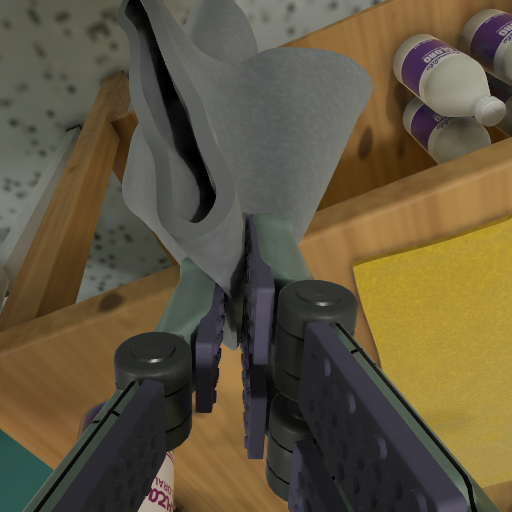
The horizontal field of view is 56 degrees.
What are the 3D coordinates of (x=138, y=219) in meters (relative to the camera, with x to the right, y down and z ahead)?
(-0.300, -0.093, 1.222)

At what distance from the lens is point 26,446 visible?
0.427m

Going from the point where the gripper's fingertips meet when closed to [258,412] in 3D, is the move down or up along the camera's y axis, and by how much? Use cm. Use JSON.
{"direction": "down", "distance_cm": 2.0}

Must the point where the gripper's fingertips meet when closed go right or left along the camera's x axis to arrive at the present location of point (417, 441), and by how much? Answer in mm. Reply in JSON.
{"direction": "right", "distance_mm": 25}

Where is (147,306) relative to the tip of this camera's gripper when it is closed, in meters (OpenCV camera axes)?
(-0.072, 0.022, 0.216)

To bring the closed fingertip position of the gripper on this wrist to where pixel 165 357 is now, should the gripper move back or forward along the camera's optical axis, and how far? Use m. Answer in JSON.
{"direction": "back", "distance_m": 0.040}

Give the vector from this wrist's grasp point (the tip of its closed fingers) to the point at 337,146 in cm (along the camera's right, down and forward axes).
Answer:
(4.2, -6.3, 8.4)

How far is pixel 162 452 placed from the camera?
89 millimetres

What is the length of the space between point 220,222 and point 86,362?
311 millimetres

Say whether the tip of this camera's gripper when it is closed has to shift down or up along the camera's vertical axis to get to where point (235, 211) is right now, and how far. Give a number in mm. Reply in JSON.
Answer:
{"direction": "up", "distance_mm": 24}

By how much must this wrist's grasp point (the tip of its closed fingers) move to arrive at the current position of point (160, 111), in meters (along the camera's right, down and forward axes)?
(-0.027, -0.064, 0.033)

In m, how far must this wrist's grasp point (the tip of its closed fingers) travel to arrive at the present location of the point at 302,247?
0.205

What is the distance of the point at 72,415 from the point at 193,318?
35.7cm

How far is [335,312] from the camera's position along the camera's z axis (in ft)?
0.273

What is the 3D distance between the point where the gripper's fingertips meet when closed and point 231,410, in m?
0.326

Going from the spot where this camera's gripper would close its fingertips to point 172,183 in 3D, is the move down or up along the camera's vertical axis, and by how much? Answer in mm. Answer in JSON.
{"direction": "up", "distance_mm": 32}

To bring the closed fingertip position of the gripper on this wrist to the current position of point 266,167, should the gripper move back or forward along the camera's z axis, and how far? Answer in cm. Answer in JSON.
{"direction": "forward", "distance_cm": 5.9}

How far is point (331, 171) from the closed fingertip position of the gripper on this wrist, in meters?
0.103

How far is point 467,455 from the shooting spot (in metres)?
0.523
